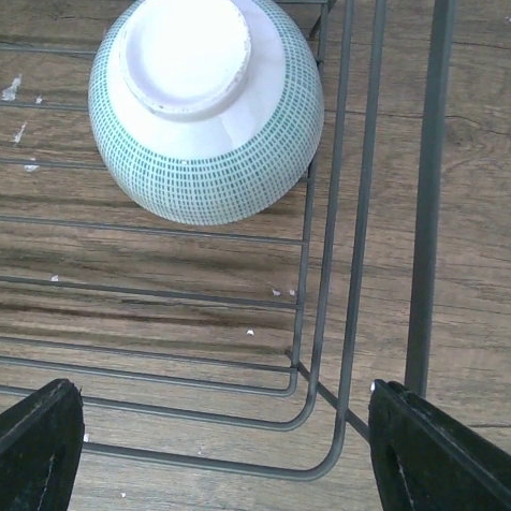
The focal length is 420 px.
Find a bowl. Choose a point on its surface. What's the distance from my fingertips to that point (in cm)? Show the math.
Where the fingertips would meet: at (226, 406), depth ≈ 9.5 cm
Bowl: at (205, 97), depth ≈ 14.5 cm
Ahead = object depth − fingertip depth = 14.5 − 9.5 = 5.0 cm
Right of the fingertips ≈ -0.6 cm
Down from the fingertips ≈ -8.9 cm
Straight-line distance = √(ahead² + right² + down²) = √(5.0² + (-0.6)² + (-8.9)²) = 10.2 cm
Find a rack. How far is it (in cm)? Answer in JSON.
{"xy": [296, 370], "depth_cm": 21.7}
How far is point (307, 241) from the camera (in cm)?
22.2
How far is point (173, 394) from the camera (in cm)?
22.0
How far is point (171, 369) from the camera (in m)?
0.221
